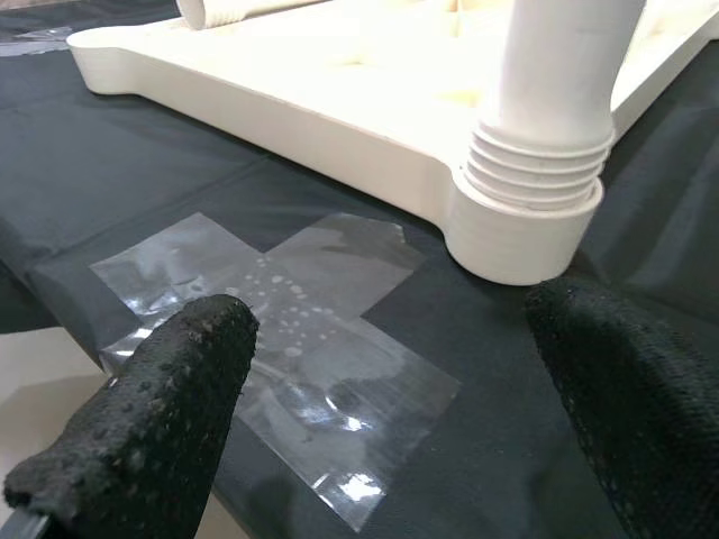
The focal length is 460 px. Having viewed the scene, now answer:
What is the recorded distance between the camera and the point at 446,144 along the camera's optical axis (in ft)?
0.650

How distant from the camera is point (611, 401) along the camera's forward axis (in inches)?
2.89

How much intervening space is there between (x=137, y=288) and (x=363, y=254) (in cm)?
9.6

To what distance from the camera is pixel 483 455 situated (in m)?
0.131

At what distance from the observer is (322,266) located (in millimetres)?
195

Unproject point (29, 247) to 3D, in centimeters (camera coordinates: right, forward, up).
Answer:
(-15.6, 20.8, 1.3)

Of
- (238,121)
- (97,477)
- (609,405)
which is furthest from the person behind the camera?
(238,121)

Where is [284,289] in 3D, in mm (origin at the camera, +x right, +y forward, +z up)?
(-32, 185, -6)

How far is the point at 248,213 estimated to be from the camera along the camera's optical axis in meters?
0.225

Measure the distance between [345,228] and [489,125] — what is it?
9.0cm

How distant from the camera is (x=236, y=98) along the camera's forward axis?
25.7 cm

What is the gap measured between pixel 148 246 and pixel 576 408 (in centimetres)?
19.0

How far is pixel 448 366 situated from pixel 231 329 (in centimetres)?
9.1

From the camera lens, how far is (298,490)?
125mm

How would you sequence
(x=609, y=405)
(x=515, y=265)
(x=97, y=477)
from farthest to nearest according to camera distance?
(x=515, y=265), (x=609, y=405), (x=97, y=477)

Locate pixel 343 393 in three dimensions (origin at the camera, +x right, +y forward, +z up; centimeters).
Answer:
(-0.6, 14.8, -4.0)

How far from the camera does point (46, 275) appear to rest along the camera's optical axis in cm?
19.5

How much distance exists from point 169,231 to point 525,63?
0.170 meters

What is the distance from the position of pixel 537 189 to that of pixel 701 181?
0.510ft

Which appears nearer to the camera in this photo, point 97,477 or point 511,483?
point 97,477

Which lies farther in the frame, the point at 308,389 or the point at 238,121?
the point at 238,121

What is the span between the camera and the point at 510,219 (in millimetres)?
160

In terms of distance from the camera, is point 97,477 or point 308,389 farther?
point 308,389
